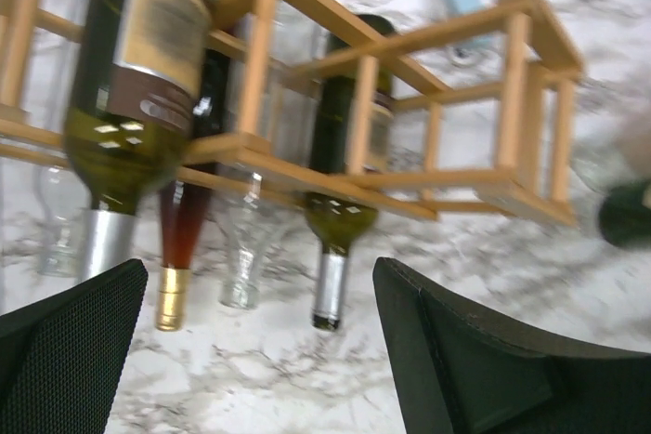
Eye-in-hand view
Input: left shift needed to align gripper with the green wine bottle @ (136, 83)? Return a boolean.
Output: true
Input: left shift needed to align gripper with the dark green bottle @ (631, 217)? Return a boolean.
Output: false
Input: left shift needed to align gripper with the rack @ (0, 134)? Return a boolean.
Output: true
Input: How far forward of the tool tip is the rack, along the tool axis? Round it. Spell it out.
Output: eleven centimetres
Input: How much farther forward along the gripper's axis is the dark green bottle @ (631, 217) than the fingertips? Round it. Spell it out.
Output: seventeen centimetres
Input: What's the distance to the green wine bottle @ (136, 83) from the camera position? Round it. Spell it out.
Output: twenty-two centimetres
